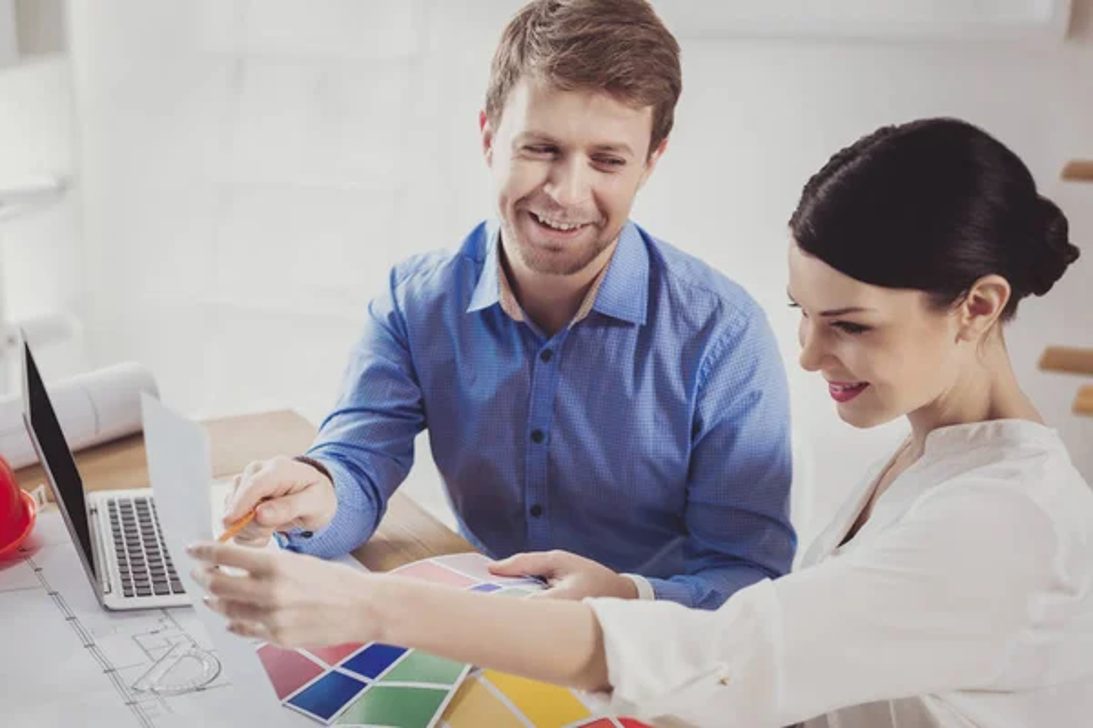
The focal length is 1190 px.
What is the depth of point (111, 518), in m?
1.399
